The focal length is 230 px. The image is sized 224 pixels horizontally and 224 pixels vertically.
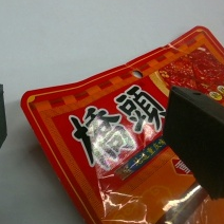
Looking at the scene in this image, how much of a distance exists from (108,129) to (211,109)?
5.4 cm

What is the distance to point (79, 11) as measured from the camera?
0.616ft

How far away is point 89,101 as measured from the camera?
0.132 meters

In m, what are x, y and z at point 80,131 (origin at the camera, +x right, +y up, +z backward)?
(-0.016, -0.010, -0.118)

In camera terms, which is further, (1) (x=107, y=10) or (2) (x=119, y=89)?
(1) (x=107, y=10)

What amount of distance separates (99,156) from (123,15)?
0.140 m

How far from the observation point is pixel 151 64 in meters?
0.177

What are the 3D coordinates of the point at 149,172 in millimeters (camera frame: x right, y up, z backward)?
(18, -30, -117)

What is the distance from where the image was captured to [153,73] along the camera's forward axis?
17.1 cm

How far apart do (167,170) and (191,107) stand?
0.042 metres

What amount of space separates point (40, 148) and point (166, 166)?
6.5 centimetres

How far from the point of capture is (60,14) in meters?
0.178

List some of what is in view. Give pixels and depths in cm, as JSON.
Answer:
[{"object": "flat orange plastic snack bag", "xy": [164, 156], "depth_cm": 12.6}]

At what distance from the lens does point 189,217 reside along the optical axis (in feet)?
0.348

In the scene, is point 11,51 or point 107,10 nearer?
point 11,51

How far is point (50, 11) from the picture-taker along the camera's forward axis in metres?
0.176

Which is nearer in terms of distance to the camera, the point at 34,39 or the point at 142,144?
the point at 142,144

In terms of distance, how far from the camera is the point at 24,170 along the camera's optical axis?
10.7cm
